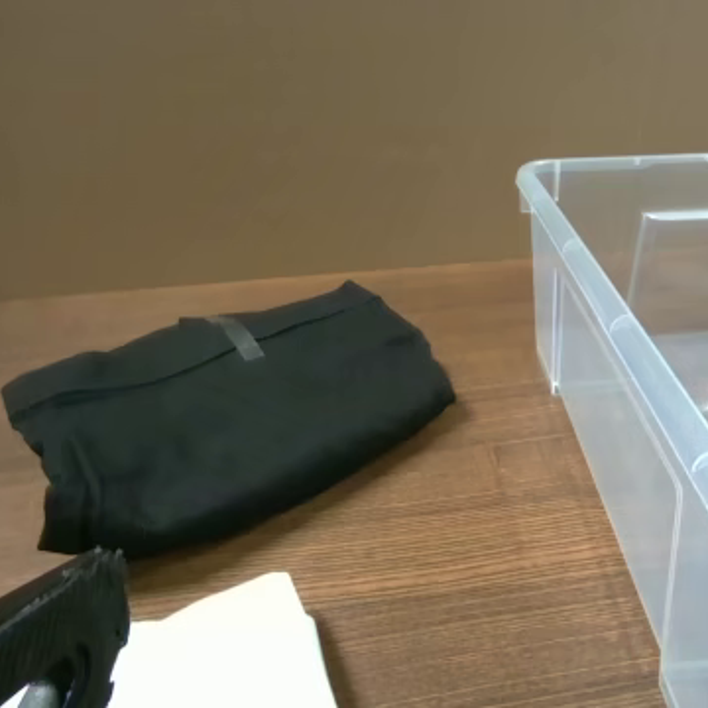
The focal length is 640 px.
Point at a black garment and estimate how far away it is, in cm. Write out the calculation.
Position in the image: (187, 433)
Edge pixels: (50, 478), (429, 352)
Size in the image = √((429 - 50)² + (478 - 352)²) = 399 px
Actual size ≈ 22.2 cm
Depth = focal length · actual size / size in the image = 640 · 22.2 / 399 = 35.6 cm
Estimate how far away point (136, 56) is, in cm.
50.0
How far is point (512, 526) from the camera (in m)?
0.334
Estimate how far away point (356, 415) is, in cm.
36.8
